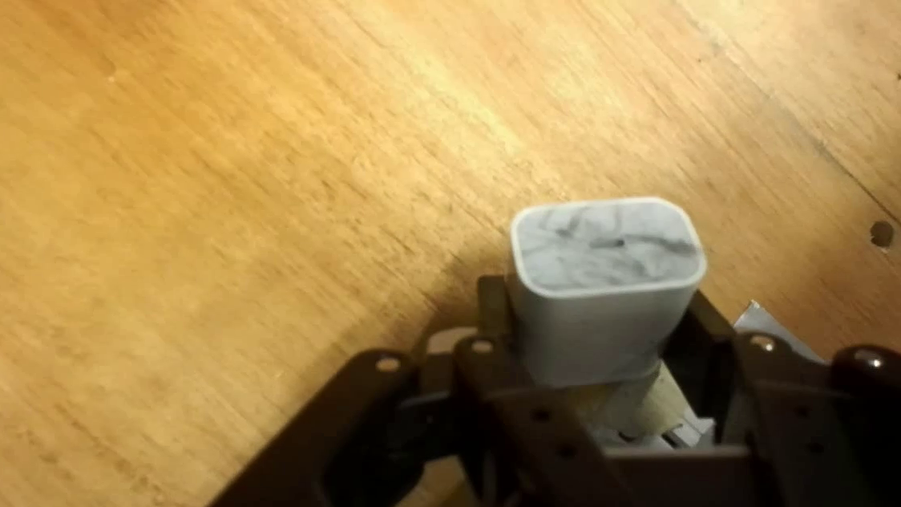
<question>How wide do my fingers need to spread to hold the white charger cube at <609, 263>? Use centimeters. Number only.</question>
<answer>4.1</answer>
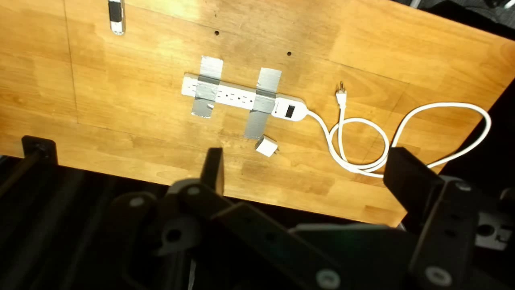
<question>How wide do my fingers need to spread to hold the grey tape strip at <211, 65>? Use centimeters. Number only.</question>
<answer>4.8</answer>
